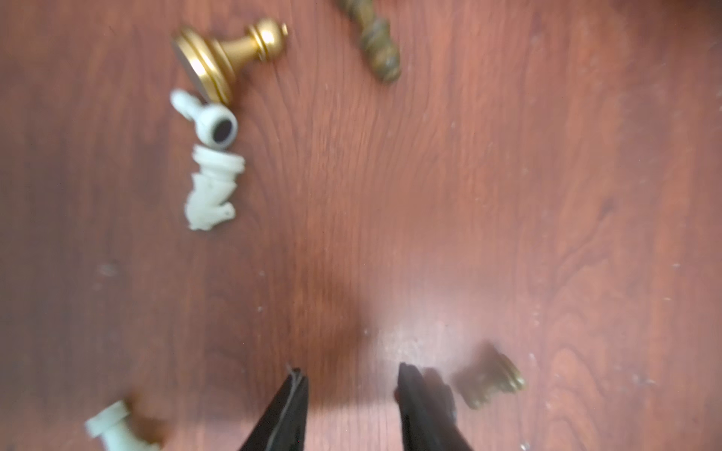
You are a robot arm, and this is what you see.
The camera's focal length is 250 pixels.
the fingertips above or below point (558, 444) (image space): Above.
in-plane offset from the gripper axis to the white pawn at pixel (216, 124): 5.4 cm left and 7.7 cm up.
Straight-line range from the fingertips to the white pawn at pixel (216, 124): 10.3 cm.
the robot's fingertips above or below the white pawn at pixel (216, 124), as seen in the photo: Below.
